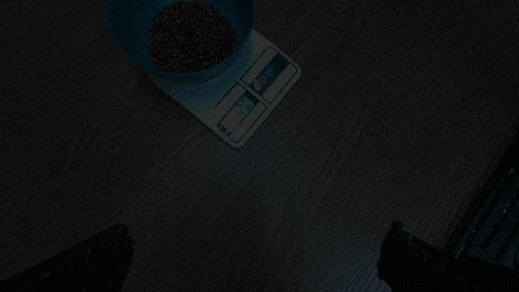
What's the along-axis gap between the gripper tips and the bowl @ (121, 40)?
245 mm
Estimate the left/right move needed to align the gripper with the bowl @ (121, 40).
left: 156 mm
